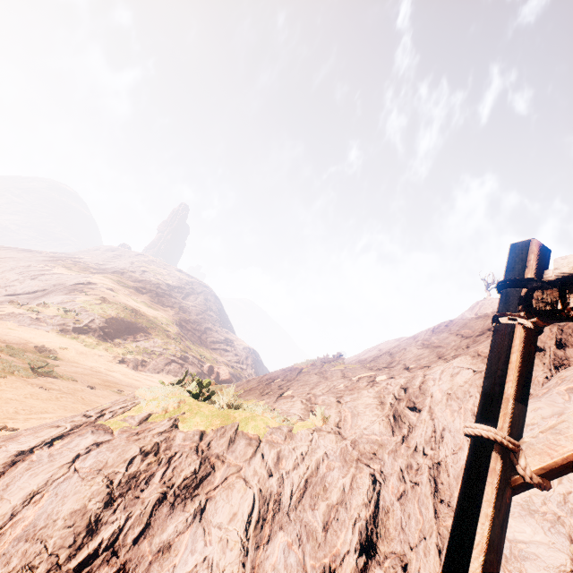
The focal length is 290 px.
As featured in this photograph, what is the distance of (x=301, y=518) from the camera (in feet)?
12.1

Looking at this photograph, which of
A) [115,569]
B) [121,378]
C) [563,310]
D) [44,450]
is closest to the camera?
[563,310]

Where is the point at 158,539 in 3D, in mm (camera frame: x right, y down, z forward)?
(-1359, 2695, 3053)

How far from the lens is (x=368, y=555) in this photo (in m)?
3.56

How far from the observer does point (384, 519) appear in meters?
3.89

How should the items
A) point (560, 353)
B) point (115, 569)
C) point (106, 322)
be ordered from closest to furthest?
point (115, 569)
point (560, 353)
point (106, 322)

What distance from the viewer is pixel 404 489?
4242mm

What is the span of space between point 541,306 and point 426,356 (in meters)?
6.99

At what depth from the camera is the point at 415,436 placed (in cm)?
502

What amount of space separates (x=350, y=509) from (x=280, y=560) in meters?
1.15

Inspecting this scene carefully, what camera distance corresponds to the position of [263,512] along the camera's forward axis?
11.8 ft

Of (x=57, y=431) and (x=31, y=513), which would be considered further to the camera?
(x=57, y=431)

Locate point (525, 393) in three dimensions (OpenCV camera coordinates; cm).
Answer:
(174, 78, 209)

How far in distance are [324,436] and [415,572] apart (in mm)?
1956

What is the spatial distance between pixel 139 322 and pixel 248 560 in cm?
3895

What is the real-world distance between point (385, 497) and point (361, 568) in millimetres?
935

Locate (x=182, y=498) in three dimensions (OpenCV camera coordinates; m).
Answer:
(-1.25, 2.54, 3.44)

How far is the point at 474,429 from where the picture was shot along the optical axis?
2.04m

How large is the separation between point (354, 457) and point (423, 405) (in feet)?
6.14

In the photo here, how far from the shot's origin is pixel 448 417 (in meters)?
5.04

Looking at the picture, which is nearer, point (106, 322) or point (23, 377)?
point (23, 377)

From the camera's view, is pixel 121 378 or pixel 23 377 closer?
pixel 23 377

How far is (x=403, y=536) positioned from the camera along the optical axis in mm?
3732
